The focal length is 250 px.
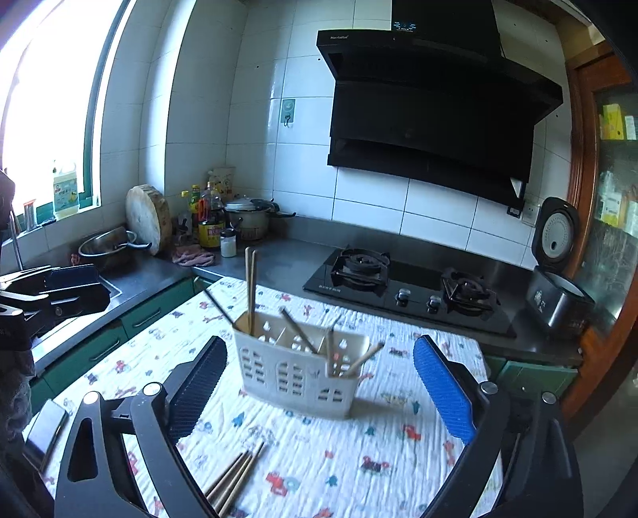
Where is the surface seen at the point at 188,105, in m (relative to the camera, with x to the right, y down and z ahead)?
(-0.602, -0.768, 0.826)

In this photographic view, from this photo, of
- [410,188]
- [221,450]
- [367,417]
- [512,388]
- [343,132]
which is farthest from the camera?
[410,188]

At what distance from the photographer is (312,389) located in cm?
32.7

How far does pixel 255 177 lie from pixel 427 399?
1229 millimetres

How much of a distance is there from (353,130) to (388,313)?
0.728m

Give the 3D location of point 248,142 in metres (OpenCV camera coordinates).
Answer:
(-0.369, -0.685, 1.142)

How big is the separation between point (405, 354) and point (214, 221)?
87.0 centimetres

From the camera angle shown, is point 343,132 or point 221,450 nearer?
point 221,450

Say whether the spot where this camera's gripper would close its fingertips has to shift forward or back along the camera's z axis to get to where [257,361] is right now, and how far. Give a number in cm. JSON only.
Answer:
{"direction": "forward", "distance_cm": 20.4}

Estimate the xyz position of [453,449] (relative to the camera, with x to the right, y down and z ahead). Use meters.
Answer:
(0.225, 0.295, 0.280)

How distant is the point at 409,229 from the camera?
41.45 inches

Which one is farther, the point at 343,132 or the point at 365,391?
the point at 343,132

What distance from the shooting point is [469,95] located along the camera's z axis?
64.1 cm

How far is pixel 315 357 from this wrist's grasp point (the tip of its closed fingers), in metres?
0.183

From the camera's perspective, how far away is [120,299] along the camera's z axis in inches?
22.89

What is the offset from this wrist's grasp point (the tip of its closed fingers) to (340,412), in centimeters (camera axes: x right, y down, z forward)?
(3.5, 18.6, 21.4)

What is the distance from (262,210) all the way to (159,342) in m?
0.769

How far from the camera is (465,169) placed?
2.681 ft

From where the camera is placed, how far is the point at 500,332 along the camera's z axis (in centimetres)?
61.7

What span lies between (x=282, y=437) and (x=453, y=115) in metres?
1.125

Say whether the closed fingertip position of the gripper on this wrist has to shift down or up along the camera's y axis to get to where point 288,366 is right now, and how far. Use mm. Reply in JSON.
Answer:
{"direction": "down", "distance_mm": 92}

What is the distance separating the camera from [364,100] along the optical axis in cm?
81.4

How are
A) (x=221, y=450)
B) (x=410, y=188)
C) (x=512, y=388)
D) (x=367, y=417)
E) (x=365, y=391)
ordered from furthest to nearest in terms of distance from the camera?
(x=410, y=188), (x=512, y=388), (x=365, y=391), (x=367, y=417), (x=221, y=450)

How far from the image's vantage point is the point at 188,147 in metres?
0.939

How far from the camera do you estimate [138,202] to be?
780mm

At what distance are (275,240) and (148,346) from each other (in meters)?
0.816

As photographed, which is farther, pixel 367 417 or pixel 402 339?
pixel 402 339
